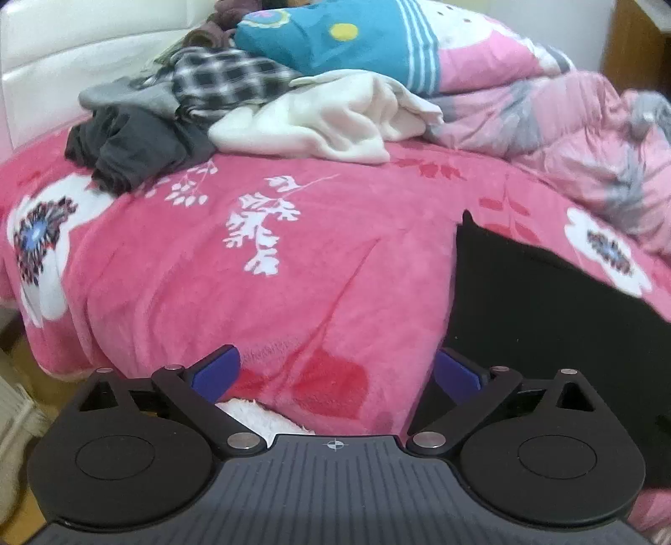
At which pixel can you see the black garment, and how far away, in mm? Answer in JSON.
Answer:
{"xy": [545, 318], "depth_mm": 246}

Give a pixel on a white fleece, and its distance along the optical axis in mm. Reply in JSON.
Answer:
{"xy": [330, 122], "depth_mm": 427}

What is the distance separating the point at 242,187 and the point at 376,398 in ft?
0.904

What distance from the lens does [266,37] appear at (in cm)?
48.2

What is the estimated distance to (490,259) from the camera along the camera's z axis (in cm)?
29.4

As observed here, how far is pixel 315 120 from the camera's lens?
42.8cm

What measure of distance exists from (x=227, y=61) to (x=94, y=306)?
486 millimetres

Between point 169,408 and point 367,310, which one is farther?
point 367,310

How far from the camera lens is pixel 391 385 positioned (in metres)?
0.192

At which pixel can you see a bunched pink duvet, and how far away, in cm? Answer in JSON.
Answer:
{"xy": [565, 125], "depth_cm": 55.1}

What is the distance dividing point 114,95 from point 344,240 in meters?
0.449

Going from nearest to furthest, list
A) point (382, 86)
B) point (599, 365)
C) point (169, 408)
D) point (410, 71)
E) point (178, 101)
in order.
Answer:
1. point (169, 408)
2. point (599, 365)
3. point (178, 101)
4. point (382, 86)
5. point (410, 71)

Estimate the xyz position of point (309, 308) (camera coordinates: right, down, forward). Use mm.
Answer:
(-19, 23, 224)

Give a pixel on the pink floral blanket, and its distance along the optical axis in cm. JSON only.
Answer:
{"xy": [293, 259], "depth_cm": 26.1}

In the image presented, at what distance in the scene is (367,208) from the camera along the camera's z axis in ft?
1.147

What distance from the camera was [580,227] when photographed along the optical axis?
0.456 meters

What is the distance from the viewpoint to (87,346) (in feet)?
0.746

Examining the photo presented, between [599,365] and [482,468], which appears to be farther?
[599,365]

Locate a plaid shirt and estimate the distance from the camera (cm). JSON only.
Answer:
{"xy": [227, 79], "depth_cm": 44.8}

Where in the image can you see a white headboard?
(63, 53)

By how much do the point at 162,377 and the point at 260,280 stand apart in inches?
6.10

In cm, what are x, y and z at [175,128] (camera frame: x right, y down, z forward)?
(-23.9, -22.2, 38.8)

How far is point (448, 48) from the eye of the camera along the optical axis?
21.16 inches
